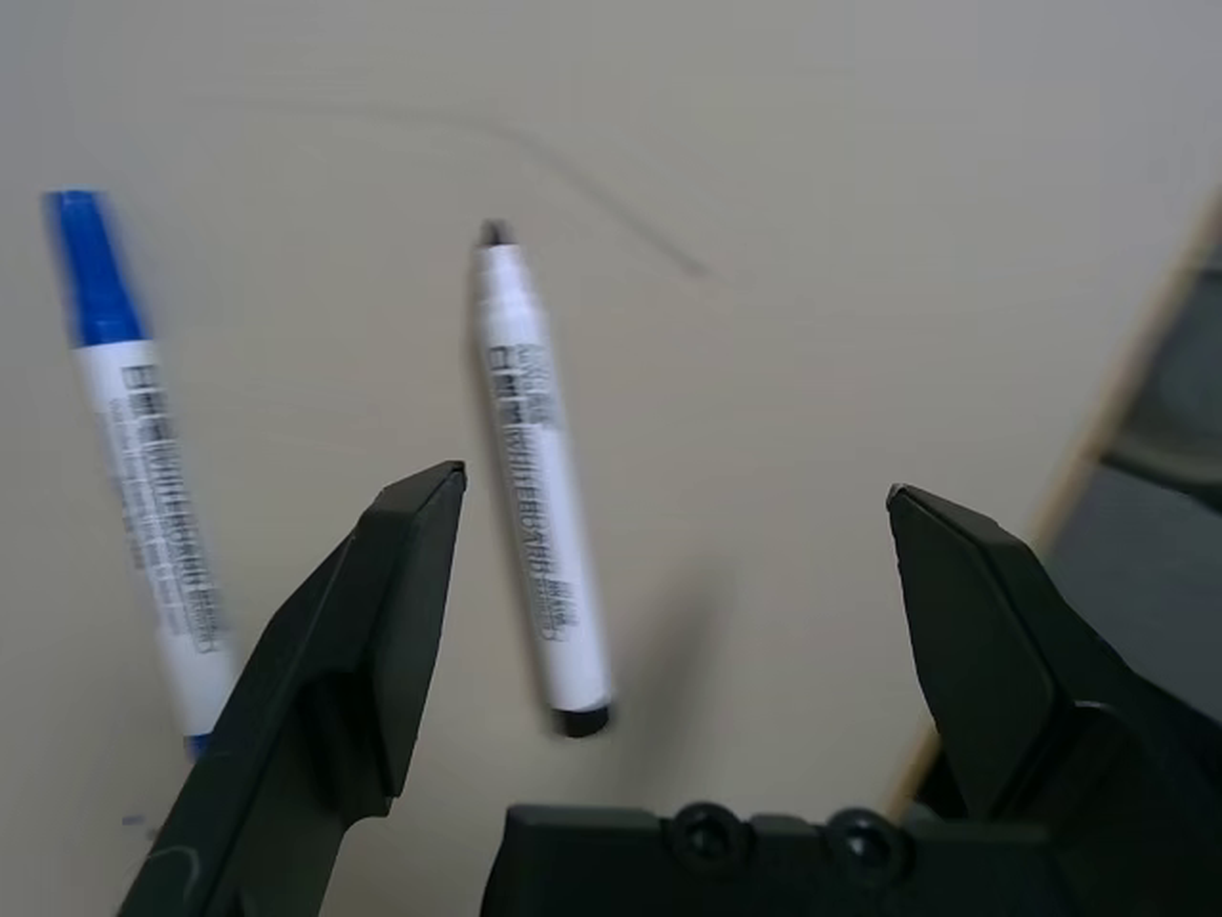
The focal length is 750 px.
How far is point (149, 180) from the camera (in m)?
0.179
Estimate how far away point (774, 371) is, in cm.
19.3
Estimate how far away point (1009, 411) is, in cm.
19.6
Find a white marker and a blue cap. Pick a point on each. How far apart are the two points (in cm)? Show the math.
White marker: at (541, 482), depth ≈ 19.4 cm
Blue cap: at (107, 319), depth ≈ 18.1 cm
Difference across the image ≈ 11.2 cm
Depth difference = 19.4 - 18.1 = 1.3 cm
Total distance = √(difference across the image² + depth difference²) = √(11.2² + 1.3²) = 11.3 cm
